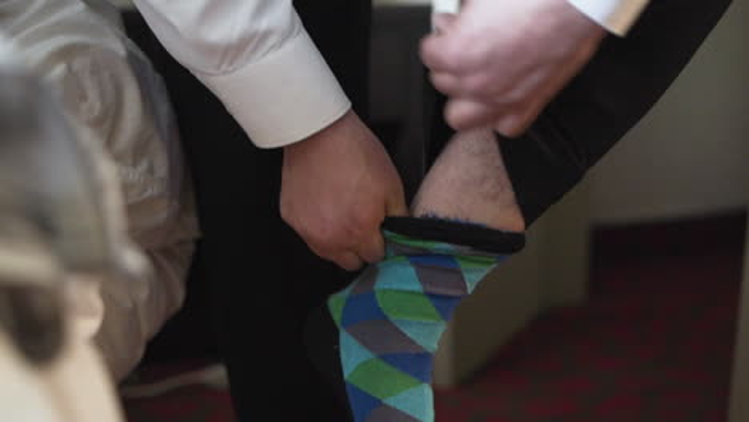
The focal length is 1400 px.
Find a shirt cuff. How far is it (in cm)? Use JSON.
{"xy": [282, 95], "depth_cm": 106.5}
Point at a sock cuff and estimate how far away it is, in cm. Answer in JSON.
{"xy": [458, 234], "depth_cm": 104.1}
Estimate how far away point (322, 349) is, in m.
1.193
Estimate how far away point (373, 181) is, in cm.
109.7
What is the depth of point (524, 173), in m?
1.051
